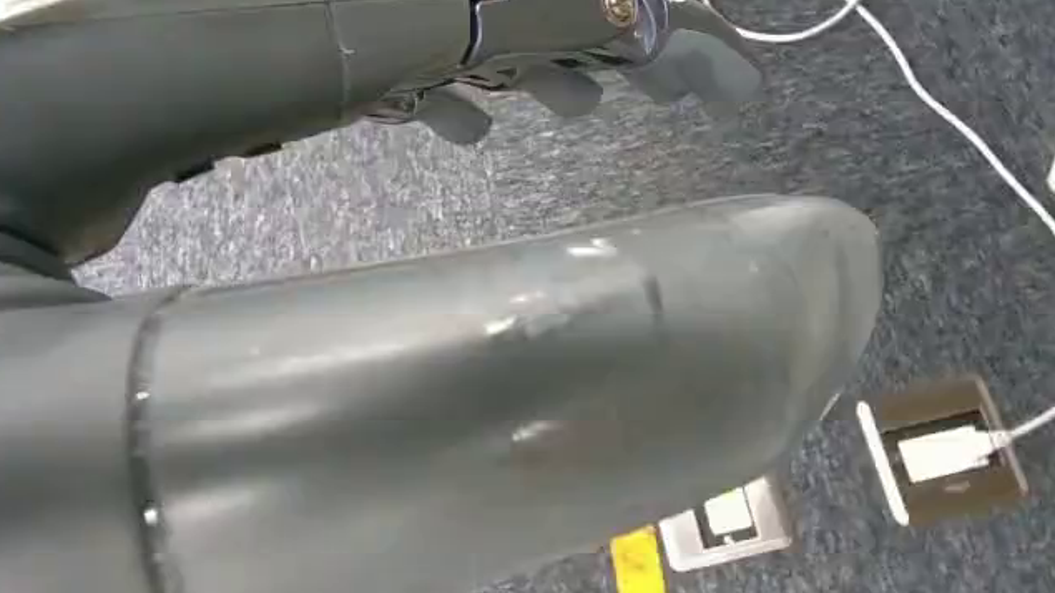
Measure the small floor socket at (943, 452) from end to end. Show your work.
True size ~ 12.1 cm
Opposite edges: (922, 384), (962, 514)
Size in the image = sqrt((962 - 922)**2 + (514 - 384)**2) = 136 px
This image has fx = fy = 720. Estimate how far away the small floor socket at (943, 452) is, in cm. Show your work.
Distance from the camera = focal length * true size / size in the image = 720 * 12.1 / 136 = 64.1 cm
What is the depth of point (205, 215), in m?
0.91
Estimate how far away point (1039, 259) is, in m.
0.71
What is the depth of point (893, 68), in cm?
80.4
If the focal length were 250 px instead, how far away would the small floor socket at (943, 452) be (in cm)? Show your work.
Distance from the camera = focal length * true size / size in the image = 250 * 12.1 / 136 = 22.2 cm
